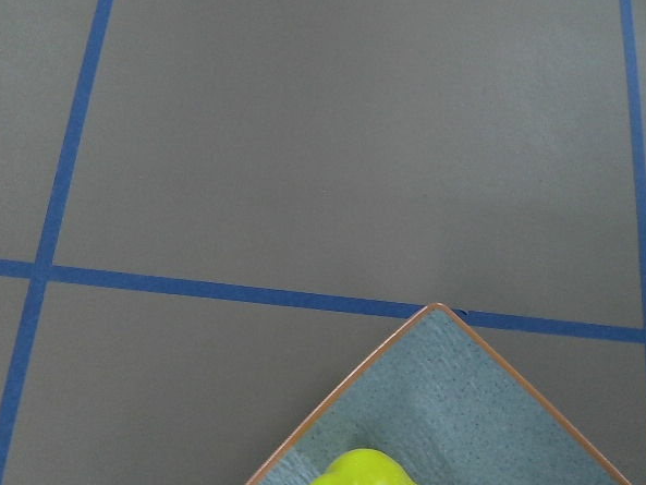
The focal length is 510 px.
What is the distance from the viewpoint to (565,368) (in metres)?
0.34

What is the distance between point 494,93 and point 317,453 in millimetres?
283

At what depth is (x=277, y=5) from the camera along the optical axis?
0.38 m

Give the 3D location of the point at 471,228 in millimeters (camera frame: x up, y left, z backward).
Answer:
(10, -103, -351)

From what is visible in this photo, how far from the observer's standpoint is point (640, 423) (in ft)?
1.09

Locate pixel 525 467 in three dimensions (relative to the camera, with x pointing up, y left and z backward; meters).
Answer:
(-0.121, -0.109, -0.270)

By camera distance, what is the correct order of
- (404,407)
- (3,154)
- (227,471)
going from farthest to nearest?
(3,154), (227,471), (404,407)

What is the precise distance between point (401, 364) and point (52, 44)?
0.31 metres

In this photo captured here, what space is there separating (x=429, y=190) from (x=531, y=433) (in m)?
0.17

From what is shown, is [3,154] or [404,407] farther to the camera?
[3,154]

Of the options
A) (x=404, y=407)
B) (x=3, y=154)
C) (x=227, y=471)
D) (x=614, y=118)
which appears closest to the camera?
(x=404, y=407)

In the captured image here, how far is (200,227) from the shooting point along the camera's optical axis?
328 mm

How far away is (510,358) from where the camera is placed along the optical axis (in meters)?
0.33

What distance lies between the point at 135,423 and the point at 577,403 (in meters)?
0.28

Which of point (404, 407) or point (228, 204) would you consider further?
point (228, 204)

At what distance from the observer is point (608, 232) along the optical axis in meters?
0.36

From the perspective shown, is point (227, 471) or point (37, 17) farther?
point (37, 17)

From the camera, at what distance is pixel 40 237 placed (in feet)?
1.03

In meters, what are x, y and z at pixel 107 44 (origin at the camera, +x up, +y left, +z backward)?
(0.137, 0.149, -0.351)

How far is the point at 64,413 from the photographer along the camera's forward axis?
0.960ft

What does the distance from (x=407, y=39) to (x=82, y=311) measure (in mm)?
295

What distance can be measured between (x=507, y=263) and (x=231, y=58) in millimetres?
240

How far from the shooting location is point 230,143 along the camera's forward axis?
0.34 meters
